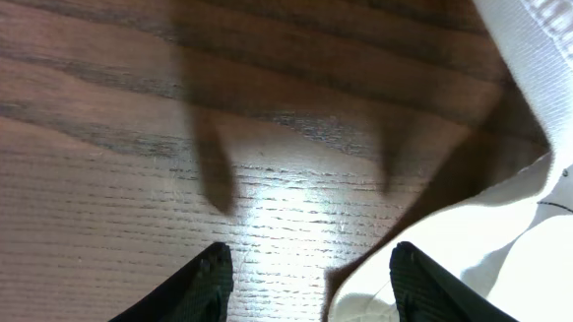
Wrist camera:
The lateral move that lines the hand up with the white garment near column 541, row 264 is 9cm right.
Counting only the direction the gripper points, the white garment near column 541, row 264 is ahead of the jaw tips by 2cm.
Judging by the wrist camera, the tool tip reaches alignment with the white garment near column 541, row 264 by moving down.
